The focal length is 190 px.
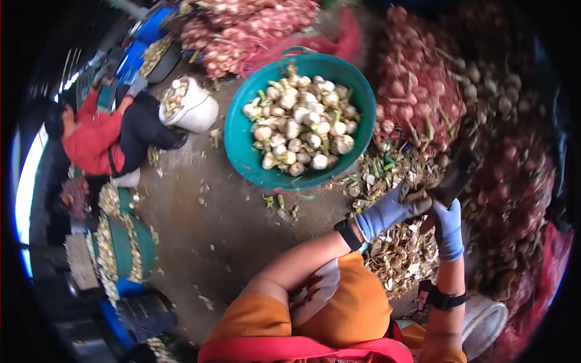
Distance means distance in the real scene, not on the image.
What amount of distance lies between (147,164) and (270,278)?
1402mm

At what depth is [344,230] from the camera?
0.32 meters

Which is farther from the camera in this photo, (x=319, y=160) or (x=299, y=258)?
(x=319, y=160)

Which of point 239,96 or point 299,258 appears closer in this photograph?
point 299,258

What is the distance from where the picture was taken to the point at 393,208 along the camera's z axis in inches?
11.17

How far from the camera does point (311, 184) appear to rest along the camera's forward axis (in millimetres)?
516

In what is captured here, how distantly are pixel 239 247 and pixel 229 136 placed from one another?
0.48 meters

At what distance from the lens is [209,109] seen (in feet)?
2.80

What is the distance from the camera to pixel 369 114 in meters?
0.52

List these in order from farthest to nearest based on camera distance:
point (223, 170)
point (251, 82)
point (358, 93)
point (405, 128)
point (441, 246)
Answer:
point (223, 170)
point (251, 82)
point (358, 93)
point (405, 128)
point (441, 246)

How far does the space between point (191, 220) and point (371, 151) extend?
941 millimetres

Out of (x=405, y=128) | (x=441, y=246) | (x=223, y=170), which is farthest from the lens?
(x=223, y=170)

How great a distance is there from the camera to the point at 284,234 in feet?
2.38

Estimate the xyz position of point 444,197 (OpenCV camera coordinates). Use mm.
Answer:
(273, 26, 261)

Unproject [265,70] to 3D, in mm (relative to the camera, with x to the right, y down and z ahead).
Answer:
(-122, -458, 644)

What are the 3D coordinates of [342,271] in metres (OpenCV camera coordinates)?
(0.073, 0.138, 0.262)

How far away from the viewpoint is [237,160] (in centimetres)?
64.0

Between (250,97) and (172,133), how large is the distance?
0.56 metres

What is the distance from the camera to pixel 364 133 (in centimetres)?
52.6

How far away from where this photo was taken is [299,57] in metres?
0.60

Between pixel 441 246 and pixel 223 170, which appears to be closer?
pixel 441 246

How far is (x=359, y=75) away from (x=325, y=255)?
553 millimetres

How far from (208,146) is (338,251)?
2.802 feet
